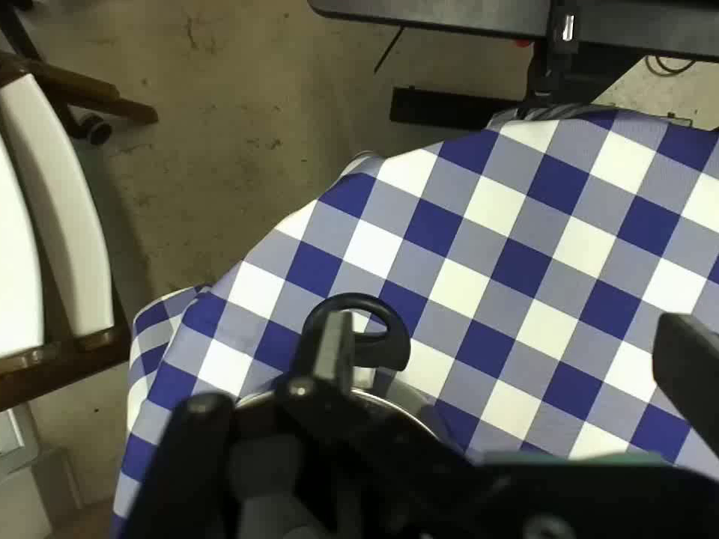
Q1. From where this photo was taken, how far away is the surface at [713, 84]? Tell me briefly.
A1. Looks like 42.8 inches.

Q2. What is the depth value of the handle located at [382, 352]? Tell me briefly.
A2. 16.0 inches or so.

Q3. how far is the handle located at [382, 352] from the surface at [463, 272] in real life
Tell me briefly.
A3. approx 5.2 inches

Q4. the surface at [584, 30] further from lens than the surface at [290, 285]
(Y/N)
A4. N

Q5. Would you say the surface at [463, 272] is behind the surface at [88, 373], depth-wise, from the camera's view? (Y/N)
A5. N

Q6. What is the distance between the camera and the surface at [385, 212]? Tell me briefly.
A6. Approximately 19.9 inches.

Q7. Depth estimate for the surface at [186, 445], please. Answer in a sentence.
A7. That's 3.9 inches.

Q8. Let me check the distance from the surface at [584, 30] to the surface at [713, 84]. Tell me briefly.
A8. Best guess: 34.9 inches.

